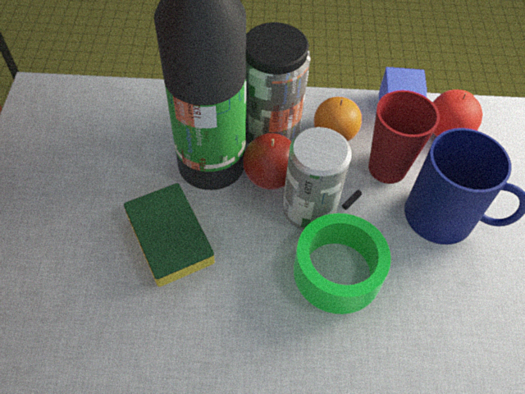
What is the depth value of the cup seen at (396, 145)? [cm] 62.8 cm
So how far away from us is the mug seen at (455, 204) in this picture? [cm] 58.6 cm
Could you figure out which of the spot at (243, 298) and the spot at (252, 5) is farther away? the spot at (252, 5)
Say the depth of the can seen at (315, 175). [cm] 56.1 cm
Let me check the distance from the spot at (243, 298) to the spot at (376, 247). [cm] 15.8 cm
